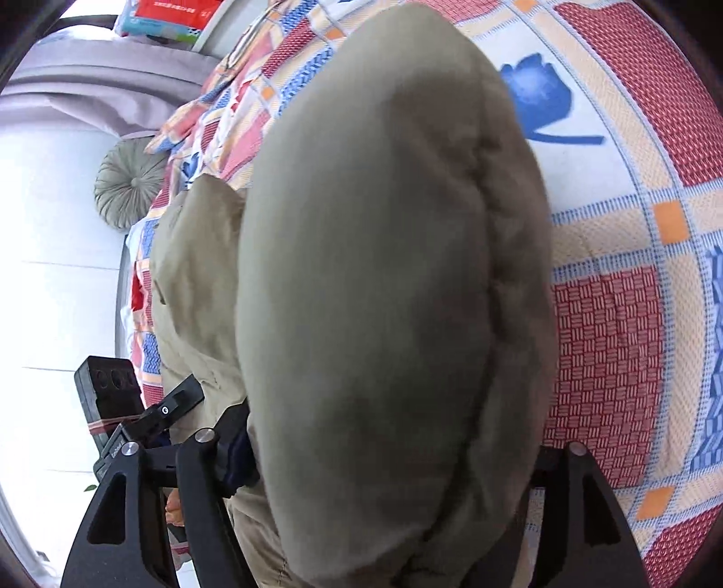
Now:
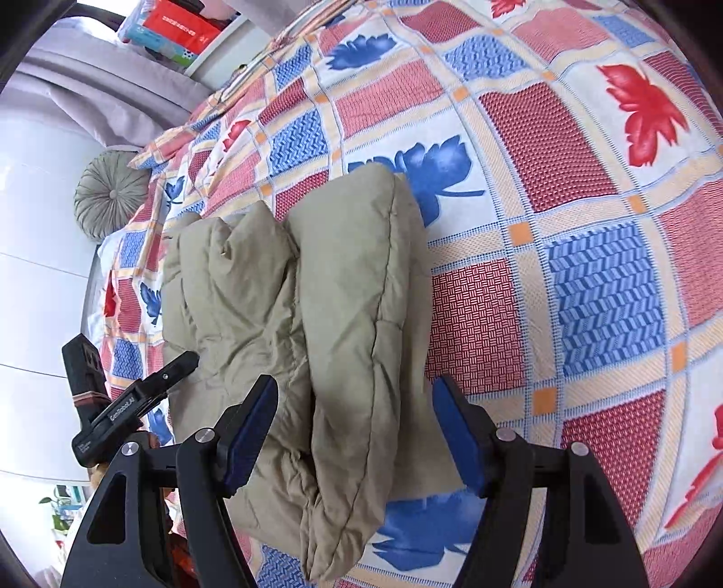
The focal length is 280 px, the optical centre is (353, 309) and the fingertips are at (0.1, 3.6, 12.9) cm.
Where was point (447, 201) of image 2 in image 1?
[545, 151]
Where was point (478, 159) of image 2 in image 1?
[580, 88]
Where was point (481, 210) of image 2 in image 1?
[605, 170]
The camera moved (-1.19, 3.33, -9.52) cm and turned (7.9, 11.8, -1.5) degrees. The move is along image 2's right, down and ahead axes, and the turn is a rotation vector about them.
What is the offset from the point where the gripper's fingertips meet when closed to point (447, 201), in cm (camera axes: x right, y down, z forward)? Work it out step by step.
In image 1: (545, 151)
Lens distortion: too large to triangulate
Estimated depth ≈ 18.4 cm
Right of the camera ≈ 6.8 cm
Down from the camera ≈ -7.8 cm
Offset = (right, down, depth) − fingertips = (6.8, -7.8, 18.4) − (0.1, 3.6, 12.9) = (6.7, -11.4, 5.5) cm
Between the fingers? no
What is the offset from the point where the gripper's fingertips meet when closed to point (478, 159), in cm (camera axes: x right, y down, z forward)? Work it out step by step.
In image 1: (580, 88)
Lens distortion: too large to triangulate
Estimated depth ≈ 17.2 cm
Right of the camera ≈ 9.3 cm
Down from the camera ≈ -11.2 cm
Offset = (right, down, depth) − fingertips = (9.3, -11.2, 17.2) − (0.1, 3.6, 12.9) = (9.2, -14.8, 4.3) cm
Between the fingers? no
